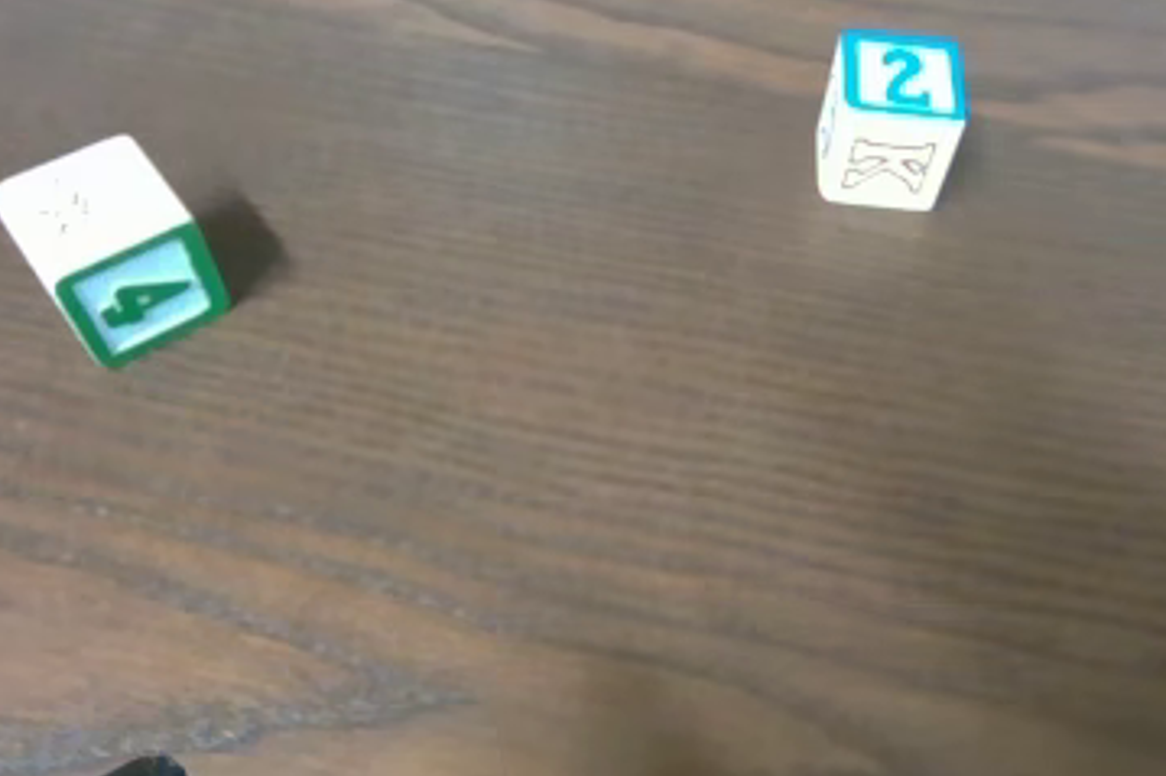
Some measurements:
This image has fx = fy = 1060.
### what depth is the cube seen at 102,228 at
Approximately 207 mm.

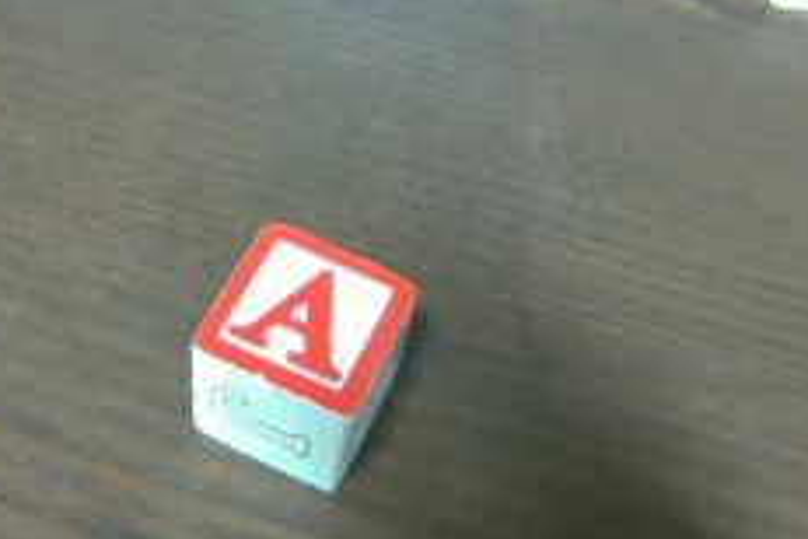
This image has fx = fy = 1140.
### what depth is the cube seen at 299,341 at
Approximately 188 mm.

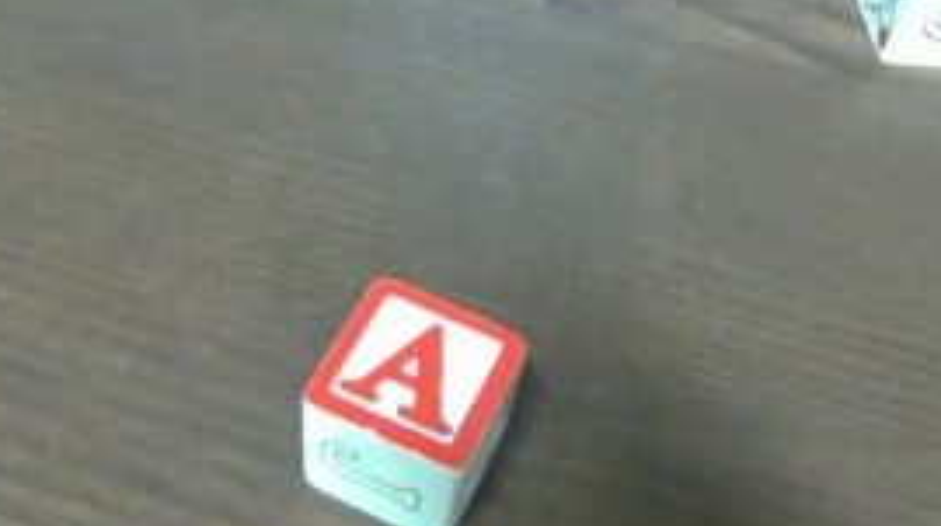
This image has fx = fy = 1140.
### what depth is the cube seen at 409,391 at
Approximately 188 mm.

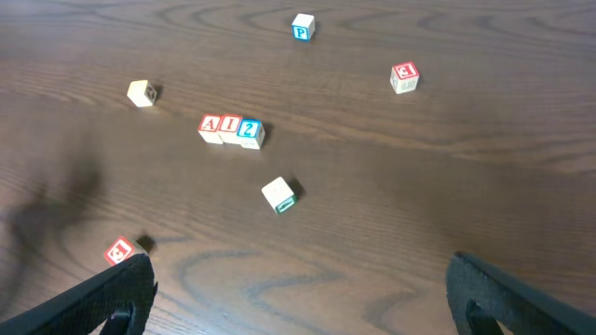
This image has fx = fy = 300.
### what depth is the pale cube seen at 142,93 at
Approximately 491 mm.

